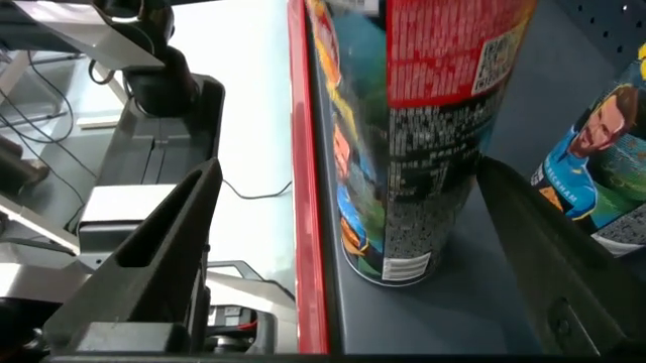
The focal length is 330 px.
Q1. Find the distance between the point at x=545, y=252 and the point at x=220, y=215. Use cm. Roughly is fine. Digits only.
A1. 125

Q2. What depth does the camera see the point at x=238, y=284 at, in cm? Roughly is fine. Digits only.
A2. 88

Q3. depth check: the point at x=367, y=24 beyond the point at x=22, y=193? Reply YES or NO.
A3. NO.

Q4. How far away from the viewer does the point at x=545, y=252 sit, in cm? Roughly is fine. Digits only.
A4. 8

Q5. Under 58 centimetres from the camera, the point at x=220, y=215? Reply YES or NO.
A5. NO.

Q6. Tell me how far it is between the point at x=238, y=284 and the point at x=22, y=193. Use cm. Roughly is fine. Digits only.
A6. 118

